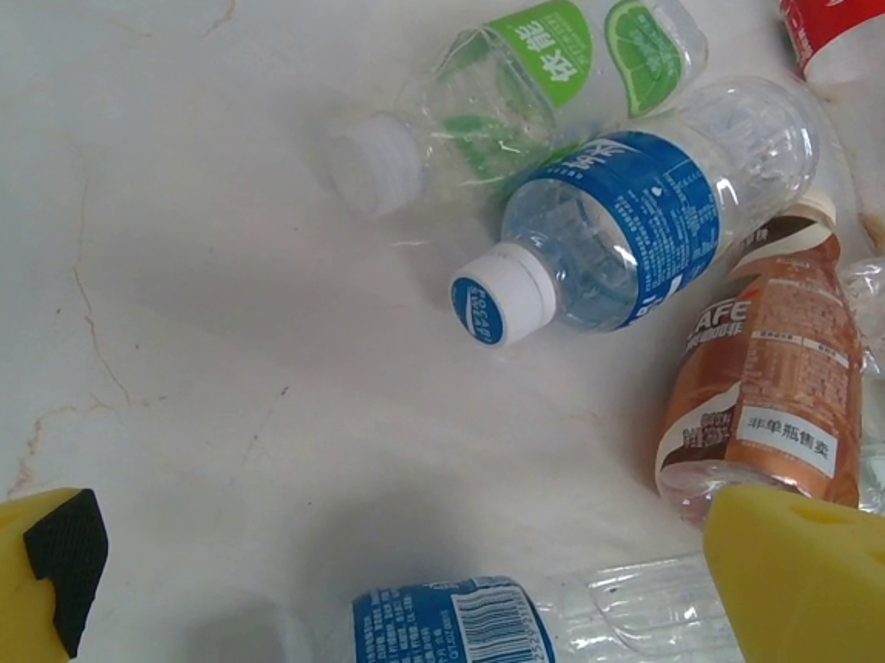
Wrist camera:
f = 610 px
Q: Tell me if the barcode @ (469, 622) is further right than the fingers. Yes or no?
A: yes
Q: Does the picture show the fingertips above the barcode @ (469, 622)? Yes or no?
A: Yes.
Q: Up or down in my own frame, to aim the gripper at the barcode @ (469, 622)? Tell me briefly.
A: The gripper should go down.
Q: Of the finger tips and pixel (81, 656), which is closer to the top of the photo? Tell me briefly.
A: The finger tips are closer to the top edge than pixel (81, 656).
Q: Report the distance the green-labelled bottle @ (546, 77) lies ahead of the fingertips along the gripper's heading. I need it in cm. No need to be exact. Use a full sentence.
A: Moving straight along its axis, the tool tip reaches the level of the green-labelled bottle @ (546, 77) after 15 centimetres.
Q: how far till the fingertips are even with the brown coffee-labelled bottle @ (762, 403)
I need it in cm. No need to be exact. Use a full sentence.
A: The along-axis distance from the fingertips to the brown coffee-labelled bottle @ (762, 403) works out to 9 centimetres.
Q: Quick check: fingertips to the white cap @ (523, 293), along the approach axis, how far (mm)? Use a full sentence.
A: In the pointing direction, the distance still to close between the jaws and the white cap @ (523, 293) is 99 millimetres.
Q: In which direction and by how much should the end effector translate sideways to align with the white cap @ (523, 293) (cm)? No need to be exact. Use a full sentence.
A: Taken left-right from the claw, the white cap @ (523, 293) is located 4 centimetres to the right.
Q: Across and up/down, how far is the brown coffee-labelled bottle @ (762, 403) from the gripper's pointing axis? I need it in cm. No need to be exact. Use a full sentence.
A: The gripper should go 12 centimetres to the right and 4 centimetres down.
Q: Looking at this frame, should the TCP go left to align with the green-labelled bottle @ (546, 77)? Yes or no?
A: no
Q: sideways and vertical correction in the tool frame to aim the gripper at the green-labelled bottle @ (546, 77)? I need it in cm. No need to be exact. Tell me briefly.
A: Shift 5 centimetres to the right and 5 centimetres up.
